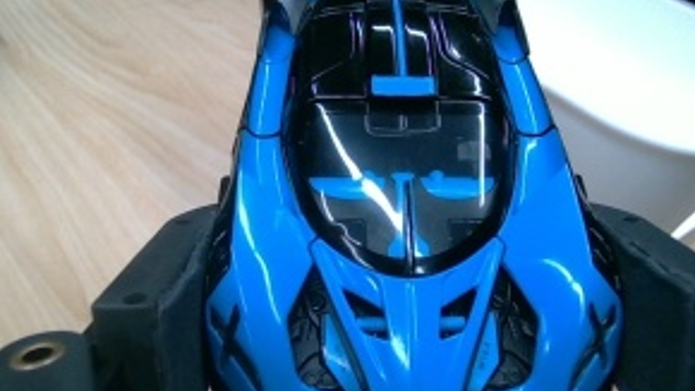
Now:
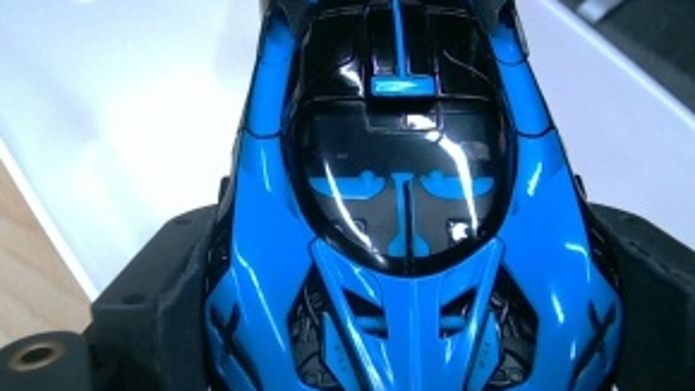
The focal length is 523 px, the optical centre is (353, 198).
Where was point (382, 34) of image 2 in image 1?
moved
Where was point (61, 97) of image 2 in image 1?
hidden
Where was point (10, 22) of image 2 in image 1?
hidden
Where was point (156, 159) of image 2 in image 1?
hidden
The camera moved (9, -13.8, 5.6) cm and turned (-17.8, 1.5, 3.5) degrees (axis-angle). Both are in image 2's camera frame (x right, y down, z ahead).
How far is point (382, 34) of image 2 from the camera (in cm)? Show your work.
Match in image 1: it moved, so can't triangulate
Depth by eye: about 8.1 cm
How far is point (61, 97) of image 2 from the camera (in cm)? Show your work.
Match in image 1: hidden, so can't triangulate
Depth by eye: about 26.7 cm
